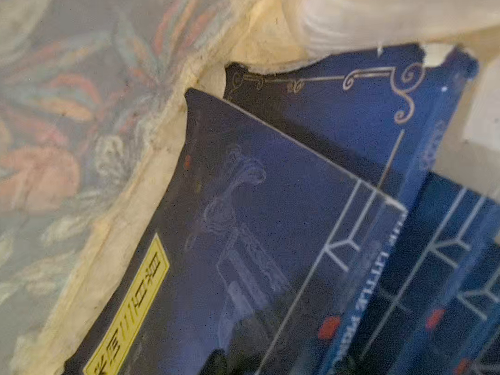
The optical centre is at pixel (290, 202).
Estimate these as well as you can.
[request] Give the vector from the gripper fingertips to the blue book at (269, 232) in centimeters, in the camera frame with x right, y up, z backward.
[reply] (-0.6, 4.1, 0.1)
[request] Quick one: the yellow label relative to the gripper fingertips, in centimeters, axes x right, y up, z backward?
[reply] (-7.7, -1.4, -4.0)
